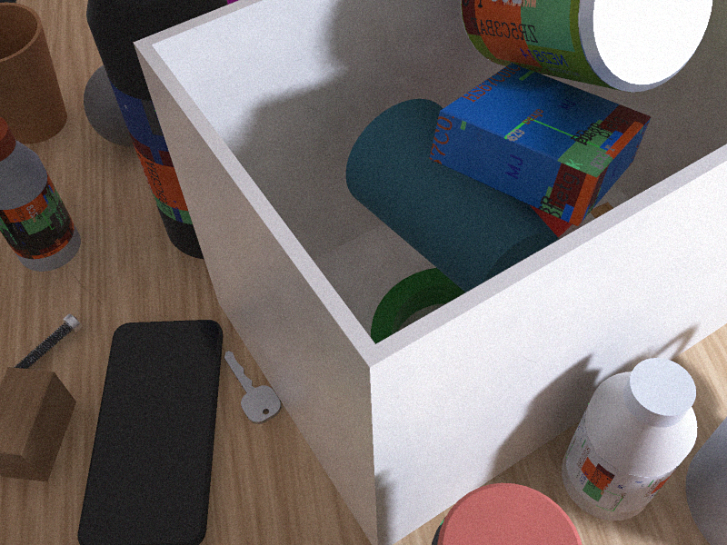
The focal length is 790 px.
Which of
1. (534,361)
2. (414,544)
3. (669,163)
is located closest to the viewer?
(534,361)

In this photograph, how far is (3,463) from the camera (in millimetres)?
452

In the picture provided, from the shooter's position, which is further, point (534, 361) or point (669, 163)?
point (669, 163)

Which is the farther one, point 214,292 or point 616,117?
point 214,292

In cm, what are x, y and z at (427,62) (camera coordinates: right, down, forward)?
(3.8, -12.6, 47.3)

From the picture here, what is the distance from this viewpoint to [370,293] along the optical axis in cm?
53.7

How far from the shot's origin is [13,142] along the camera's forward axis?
1.595 feet

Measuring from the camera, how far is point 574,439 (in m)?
0.433

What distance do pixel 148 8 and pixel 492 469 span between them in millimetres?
310

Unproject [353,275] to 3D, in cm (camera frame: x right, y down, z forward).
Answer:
(-0.7, 0.2, 54.6)

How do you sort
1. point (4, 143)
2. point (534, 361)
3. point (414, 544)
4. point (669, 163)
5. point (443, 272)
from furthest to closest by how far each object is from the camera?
point (669, 163), point (4, 143), point (414, 544), point (443, 272), point (534, 361)

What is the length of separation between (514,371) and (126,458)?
0.249 metres

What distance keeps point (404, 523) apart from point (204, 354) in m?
0.170

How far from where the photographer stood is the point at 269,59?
403 millimetres

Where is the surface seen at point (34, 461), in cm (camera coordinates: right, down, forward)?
(-18.8, 10.9, 45.2)

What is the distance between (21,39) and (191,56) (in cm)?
31.2

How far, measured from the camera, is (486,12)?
0.402 metres

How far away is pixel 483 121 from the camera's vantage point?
0.360 metres

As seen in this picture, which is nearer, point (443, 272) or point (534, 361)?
point (534, 361)

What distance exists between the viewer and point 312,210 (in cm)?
51.3

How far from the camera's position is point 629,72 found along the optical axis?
35.2cm

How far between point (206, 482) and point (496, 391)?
7.76 inches

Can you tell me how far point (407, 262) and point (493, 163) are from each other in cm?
19.8
